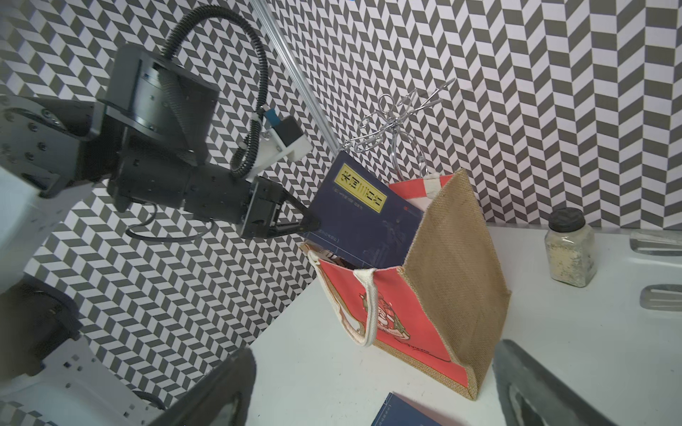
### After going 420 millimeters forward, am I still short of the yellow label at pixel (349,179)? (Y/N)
N

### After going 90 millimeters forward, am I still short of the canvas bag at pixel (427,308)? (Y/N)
Y

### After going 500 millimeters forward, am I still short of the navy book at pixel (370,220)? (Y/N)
N

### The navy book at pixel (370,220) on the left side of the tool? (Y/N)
N

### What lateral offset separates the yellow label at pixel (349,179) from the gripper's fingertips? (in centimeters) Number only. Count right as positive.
-1.0

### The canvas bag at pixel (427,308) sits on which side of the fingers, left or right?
right

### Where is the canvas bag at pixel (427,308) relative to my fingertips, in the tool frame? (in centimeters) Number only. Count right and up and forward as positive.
7.8, -11.0, 13.4

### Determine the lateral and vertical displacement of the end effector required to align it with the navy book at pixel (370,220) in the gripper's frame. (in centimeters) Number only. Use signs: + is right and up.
2.3, -8.0

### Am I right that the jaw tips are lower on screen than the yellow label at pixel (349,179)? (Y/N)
Y

